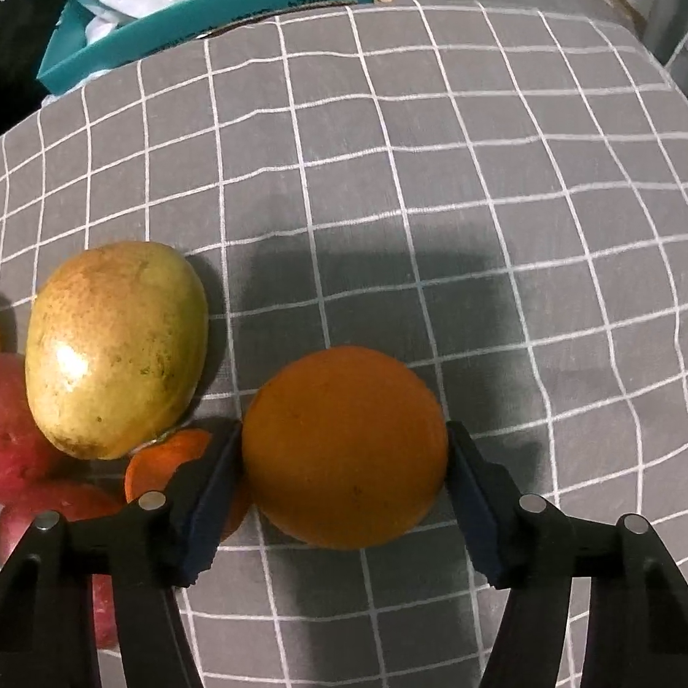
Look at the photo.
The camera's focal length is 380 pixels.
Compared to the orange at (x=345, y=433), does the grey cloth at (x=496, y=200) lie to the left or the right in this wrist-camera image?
right

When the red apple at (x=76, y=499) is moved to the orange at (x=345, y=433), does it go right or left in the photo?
right

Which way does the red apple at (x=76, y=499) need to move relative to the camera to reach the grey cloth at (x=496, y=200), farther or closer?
farther

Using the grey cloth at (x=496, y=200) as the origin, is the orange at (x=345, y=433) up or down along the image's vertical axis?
down

